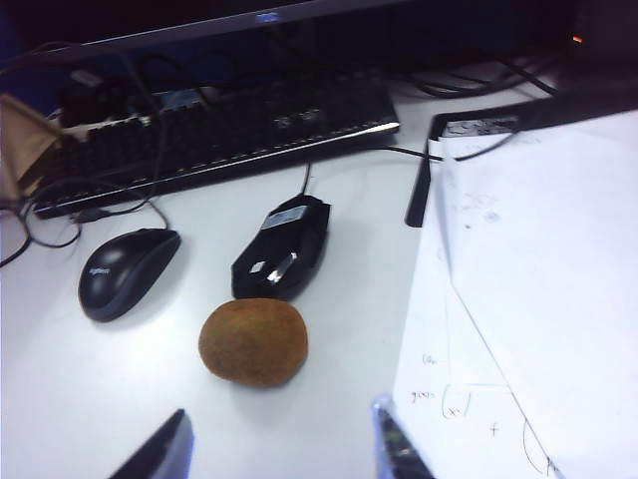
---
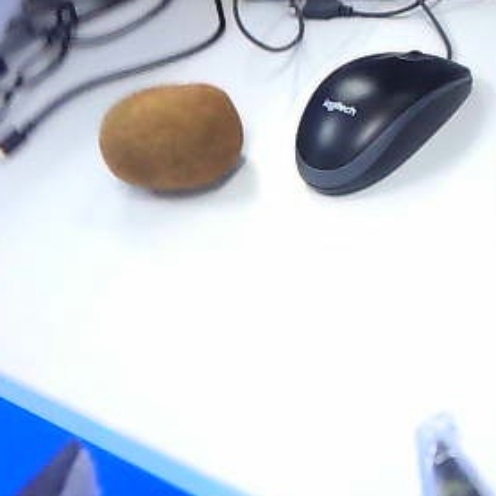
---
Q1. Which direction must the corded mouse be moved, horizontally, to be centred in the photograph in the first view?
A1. right

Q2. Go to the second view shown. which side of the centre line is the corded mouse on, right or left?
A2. right

